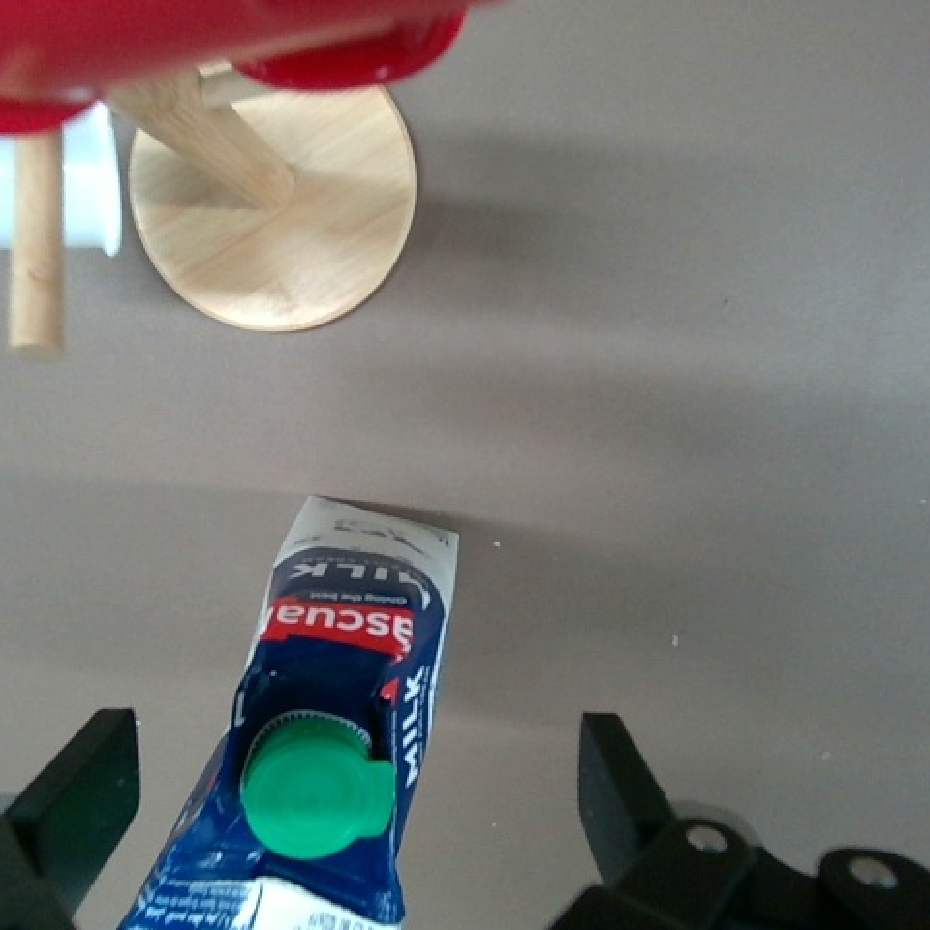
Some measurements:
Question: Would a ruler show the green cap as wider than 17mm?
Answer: yes

